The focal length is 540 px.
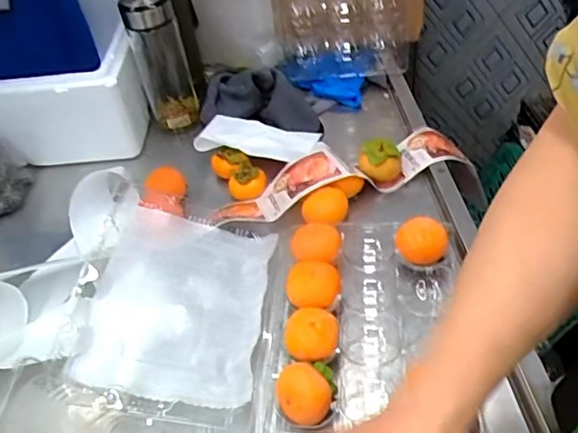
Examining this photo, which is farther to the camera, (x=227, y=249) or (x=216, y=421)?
(x=227, y=249)

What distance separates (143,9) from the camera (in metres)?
0.626

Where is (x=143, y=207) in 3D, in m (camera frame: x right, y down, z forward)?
(-0.151, -0.009, 0.554)

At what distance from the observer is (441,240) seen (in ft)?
1.701

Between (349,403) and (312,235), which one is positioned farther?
(312,235)

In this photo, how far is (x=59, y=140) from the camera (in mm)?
692

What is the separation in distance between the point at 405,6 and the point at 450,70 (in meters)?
0.389

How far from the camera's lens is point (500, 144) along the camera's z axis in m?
1.162

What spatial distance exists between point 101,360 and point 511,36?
945 millimetres

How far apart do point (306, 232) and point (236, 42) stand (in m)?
0.347

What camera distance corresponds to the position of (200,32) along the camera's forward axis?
0.775 m

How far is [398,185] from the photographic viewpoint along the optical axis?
24.60 inches

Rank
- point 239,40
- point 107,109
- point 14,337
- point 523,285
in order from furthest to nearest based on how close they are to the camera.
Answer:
point 239,40
point 107,109
point 14,337
point 523,285

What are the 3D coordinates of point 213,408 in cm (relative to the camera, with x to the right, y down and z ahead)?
(-6.3, 16.0, 44.3)

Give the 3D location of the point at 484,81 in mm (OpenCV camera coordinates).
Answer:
(400, -277, 1097)

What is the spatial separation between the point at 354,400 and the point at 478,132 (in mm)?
859

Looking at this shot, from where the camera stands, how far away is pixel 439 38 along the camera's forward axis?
1012 mm

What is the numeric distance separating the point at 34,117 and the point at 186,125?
19.1 cm

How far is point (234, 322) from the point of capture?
1.633 ft

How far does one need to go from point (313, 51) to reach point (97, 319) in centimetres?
47.5

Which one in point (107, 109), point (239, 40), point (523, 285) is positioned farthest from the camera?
point (239, 40)

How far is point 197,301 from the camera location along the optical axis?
0.507 m
